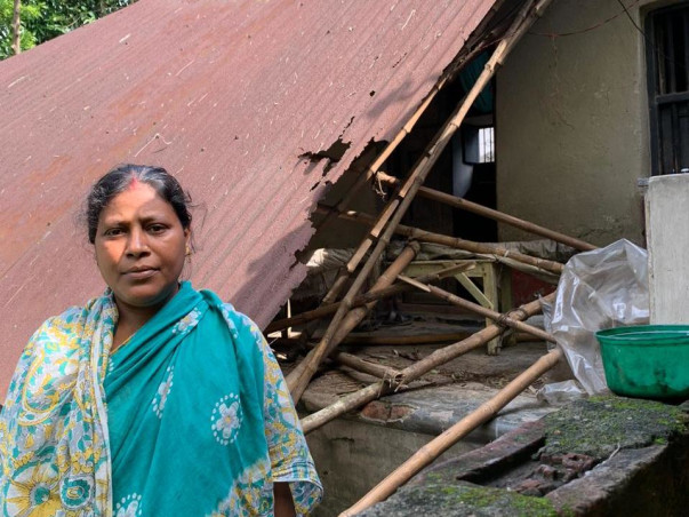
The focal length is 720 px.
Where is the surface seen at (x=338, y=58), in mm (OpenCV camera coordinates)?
(-38, -1341, 4836)

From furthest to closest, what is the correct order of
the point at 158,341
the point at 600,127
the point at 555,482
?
the point at 600,127 > the point at 555,482 > the point at 158,341

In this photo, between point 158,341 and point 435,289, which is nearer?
point 158,341

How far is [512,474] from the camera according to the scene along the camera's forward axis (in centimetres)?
246

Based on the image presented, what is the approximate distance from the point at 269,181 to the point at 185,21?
11.2 ft

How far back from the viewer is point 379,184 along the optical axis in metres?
4.16

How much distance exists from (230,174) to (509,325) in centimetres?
195

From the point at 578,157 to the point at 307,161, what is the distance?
3.40 m

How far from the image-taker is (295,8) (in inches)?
233

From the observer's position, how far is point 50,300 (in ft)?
10.7

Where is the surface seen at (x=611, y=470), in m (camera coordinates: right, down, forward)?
(0.85, 0.67, 2.28)

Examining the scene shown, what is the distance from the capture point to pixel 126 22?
727 centimetres

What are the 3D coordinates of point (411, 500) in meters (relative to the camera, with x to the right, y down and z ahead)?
(0.19, 0.68, 2.03)

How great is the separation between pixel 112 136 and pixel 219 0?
9.09 feet

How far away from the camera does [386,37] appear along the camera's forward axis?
4945 mm

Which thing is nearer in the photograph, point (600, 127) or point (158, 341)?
point (158, 341)

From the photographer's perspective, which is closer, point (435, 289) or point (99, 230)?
point (99, 230)

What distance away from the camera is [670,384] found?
3.05 metres

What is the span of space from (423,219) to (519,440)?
642 cm

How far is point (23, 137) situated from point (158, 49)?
4.59 ft

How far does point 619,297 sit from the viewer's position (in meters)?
4.42

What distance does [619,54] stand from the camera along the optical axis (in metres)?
6.11

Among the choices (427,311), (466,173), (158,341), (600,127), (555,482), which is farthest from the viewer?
(466,173)
